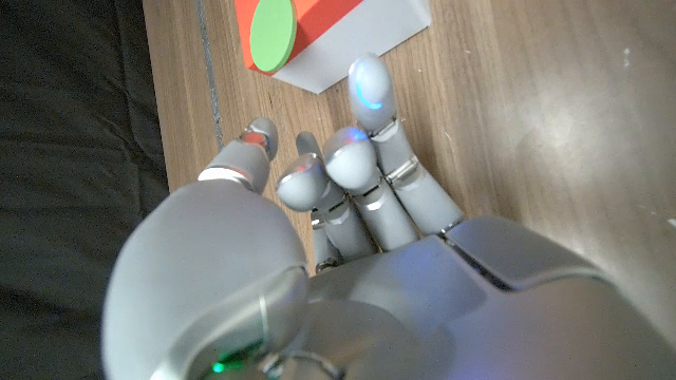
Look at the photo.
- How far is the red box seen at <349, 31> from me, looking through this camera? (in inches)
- 6.2 inches
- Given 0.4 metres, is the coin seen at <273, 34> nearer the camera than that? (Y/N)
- Y
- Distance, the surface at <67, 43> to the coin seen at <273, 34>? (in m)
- 0.595 metres
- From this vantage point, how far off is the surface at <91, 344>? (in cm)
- 43.7 centimetres
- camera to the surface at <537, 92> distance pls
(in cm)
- 13.5 centimetres
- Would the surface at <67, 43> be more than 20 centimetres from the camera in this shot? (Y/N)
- Y
